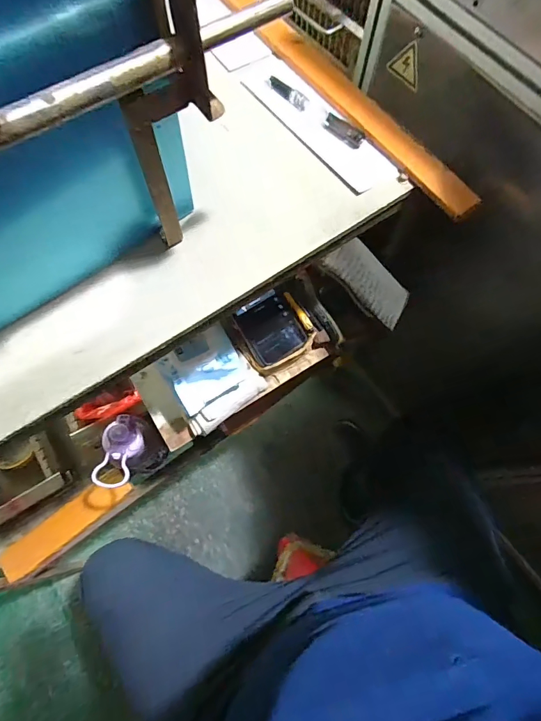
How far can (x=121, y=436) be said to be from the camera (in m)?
0.633

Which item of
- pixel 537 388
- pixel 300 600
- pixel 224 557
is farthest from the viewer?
pixel 224 557

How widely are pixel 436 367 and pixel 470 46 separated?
0.514m

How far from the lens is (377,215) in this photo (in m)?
0.410

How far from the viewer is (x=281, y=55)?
0.476 metres

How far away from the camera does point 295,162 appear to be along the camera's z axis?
0.432 m

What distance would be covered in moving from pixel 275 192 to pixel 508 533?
671mm

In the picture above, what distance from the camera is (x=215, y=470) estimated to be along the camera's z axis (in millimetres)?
1109

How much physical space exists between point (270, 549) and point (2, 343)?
3.029 ft

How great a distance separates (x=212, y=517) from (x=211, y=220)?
0.878m

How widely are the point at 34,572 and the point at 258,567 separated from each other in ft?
1.762

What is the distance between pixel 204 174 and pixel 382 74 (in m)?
0.267

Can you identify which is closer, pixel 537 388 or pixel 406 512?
pixel 537 388

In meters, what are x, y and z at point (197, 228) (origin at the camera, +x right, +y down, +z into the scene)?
(-0.075, -0.135, 0.408)

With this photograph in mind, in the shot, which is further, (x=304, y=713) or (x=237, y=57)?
(x=237, y=57)

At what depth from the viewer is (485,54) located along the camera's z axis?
1.261ft

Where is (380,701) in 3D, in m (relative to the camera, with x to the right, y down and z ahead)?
(0.068, 0.213, 0.250)

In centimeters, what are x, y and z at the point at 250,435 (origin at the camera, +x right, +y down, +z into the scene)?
(-5.6, 21.6, 115.0)

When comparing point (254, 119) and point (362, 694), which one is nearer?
point (362, 694)

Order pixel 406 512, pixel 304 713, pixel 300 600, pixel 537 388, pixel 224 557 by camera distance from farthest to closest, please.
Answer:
1. pixel 224 557
2. pixel 406 512
3. pixel 537 388
4. pixel 300 600
5. pixel 304 713

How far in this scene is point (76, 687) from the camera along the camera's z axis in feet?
3.075

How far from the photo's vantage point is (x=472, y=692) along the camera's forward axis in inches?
9.49

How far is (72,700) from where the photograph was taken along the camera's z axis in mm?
922
